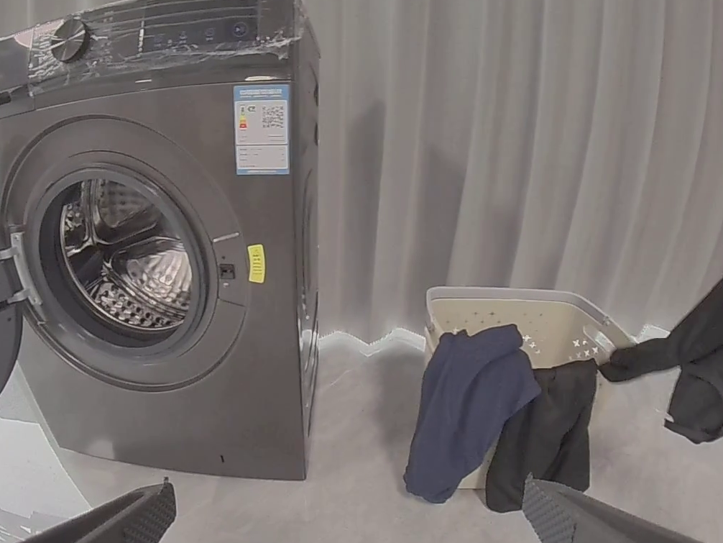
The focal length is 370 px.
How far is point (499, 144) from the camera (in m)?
0.956
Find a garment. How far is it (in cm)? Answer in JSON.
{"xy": [479, 379], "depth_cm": 51.8}
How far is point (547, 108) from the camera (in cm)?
85.5
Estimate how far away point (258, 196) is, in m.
0.461
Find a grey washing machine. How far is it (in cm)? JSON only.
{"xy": [134, 214], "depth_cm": 77.4}
